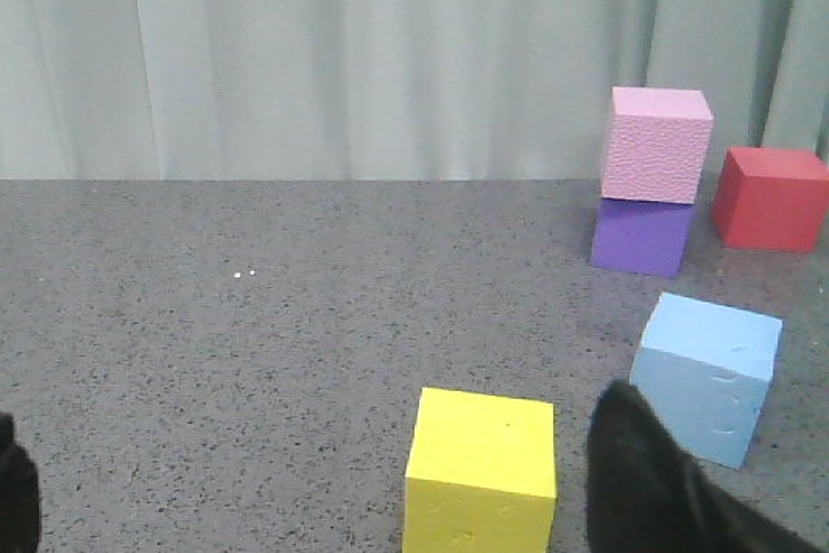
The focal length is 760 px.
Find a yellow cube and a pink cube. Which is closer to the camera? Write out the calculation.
Yellow cube: pixel (480, 468), depth: about 31.5 cm
Pink cube: pixel (661, 125), depth: about 49.9 cm
Comparison: 31.5 < 49.9
Closer to the camera: yellow cube
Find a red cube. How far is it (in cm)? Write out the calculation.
Pixel: (772, 201)
Edge pixels: (767, 247), (774, 148)
Apparent size = sqrt((774 - 767)^2 + (247 - 148)^2) = 99 px
Real size: about 7.7 cm
Distance from the camera = focal length * real size / apparent size = 760 * 7.7 / 99 = 59.1 cm
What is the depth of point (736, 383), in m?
0.372
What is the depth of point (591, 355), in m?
0.481
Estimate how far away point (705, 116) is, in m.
0.494
